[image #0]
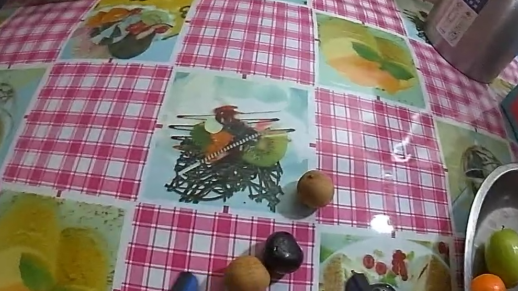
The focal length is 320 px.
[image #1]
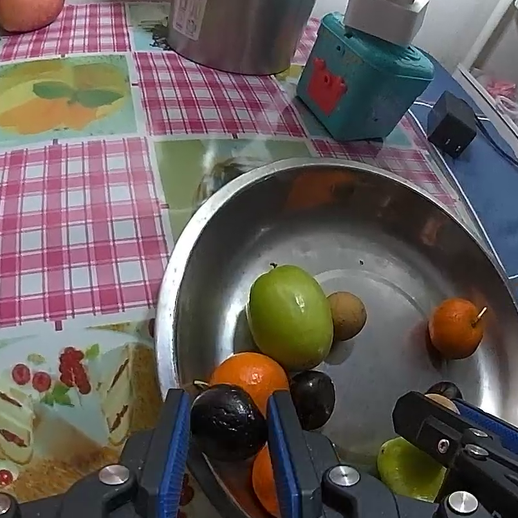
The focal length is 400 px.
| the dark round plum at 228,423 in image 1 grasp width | 0.7 inches |
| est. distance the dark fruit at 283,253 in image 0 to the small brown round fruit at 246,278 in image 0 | 1.0 inches |
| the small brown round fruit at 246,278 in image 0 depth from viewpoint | 6.8 inches |
